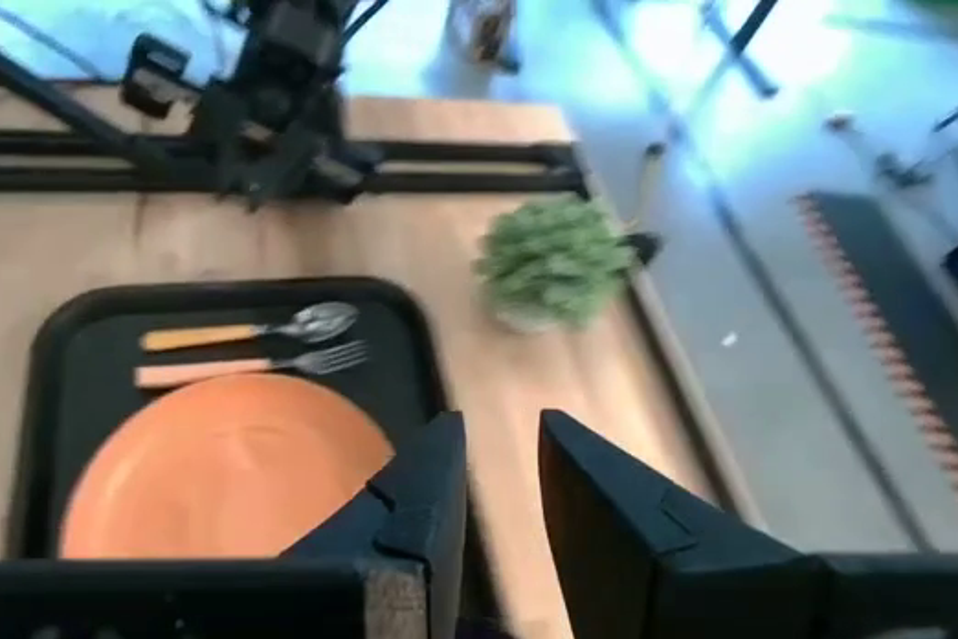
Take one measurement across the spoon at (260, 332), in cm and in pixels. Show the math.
Actual size ≈ 19.5 cm
Edge pixels: (149, 351), (357, 316)
Apparent size = √((357 - 149)² + (351 - 316)²) = 211 px
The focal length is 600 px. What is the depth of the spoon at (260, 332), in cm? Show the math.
Depth = focal length · actual size / apparent size = 600 · 19.5 / 211 = 55.5 cm
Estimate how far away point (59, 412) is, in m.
0.497
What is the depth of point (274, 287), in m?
0.599
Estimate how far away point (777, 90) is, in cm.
290.9
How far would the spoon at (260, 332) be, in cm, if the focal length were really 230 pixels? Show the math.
Depth = focal length · actual size / apparent size = 230 · 19.5 / 211 = 21.3 cm
